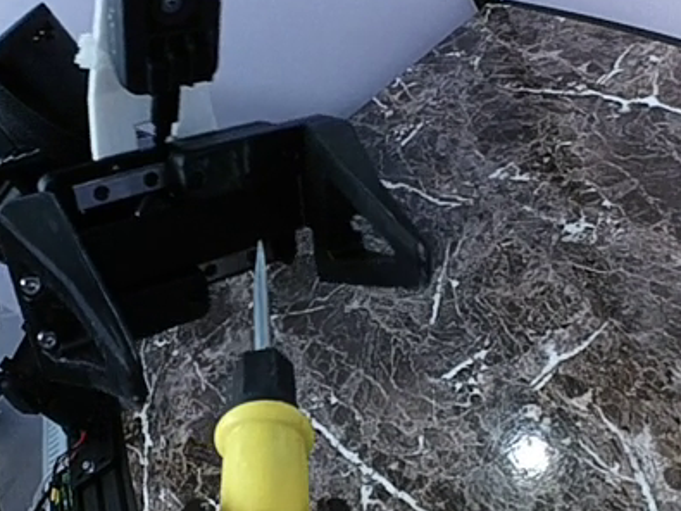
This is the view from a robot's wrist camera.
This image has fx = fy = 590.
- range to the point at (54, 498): 57 cm
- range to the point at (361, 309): 53 cm
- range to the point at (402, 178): 63 cm
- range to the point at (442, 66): 73 cm
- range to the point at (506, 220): 51 cm
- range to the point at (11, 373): 51 cm
